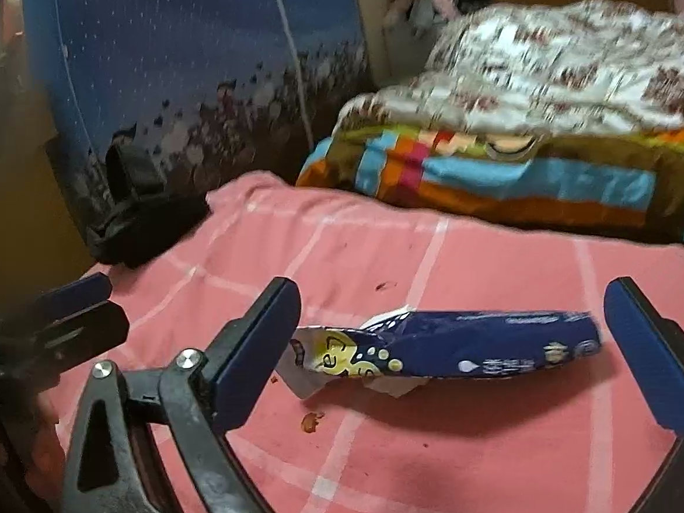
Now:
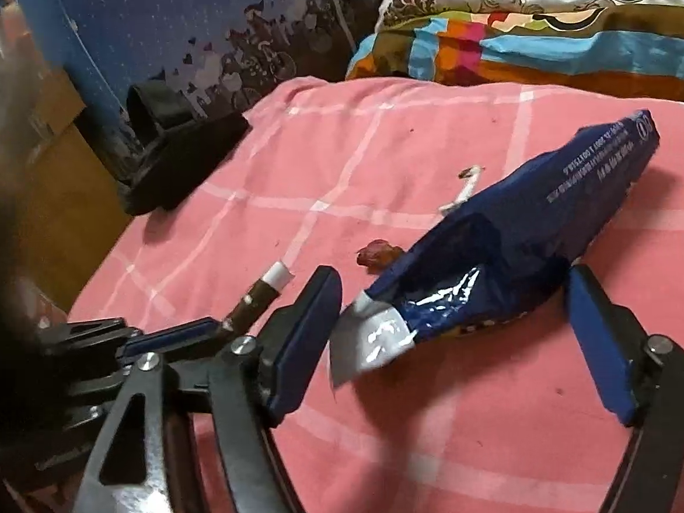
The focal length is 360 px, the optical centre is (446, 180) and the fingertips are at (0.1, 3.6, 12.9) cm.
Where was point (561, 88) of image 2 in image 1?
[472, 221]
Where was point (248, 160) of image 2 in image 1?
[209, 243]
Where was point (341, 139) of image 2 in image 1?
[289, 242]
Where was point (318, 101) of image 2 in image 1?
[274, 202]
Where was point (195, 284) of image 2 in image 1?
[154, 338]
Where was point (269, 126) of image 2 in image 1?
[229, 216]
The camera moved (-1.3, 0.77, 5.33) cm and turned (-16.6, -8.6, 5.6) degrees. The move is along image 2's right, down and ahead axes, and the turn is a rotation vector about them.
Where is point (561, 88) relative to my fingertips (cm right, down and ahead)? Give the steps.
Match in image 1: (472, 221)
Lens distortion: too large to triangulate
Estimated depth ≈ 21.4 cm
Right of the camera ≈ 7.2 cm
Down from the camera ≈ -5.8 cm
From the fingertips = (right, down, depth) − fingertips = (7.2, -5.8, 21.4) − (0.1, 3.6, 12.9) = (7.1, -9.4, 8.5) cm
Would the fingertips close on that exact spot? no
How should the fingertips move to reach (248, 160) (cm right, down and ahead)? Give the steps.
Match in image 1: (209, 243)
Lens distortion: too large to triangulate
Estimated depth ≈ 26.6 cm
Right of the camera ≈ -16.5 cm
Down from the camera ≈ -1.7 cm
From the fingertips = (right, down, depth) − fingertips = (-16.5, -1.7, 26.6) − (0.1, 3.6, 12.9) = (-16.6, -5.3, 13.7) cm
Would the fingertips close on that exact spot? no
